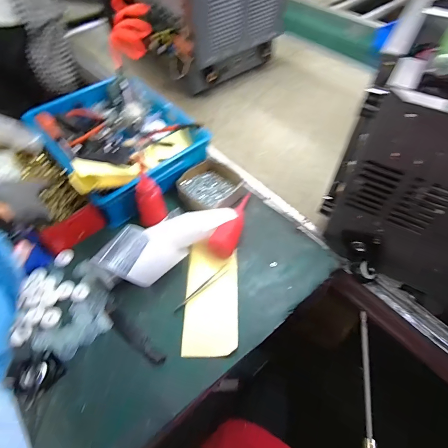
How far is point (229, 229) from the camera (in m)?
0.571
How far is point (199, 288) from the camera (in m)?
0.525
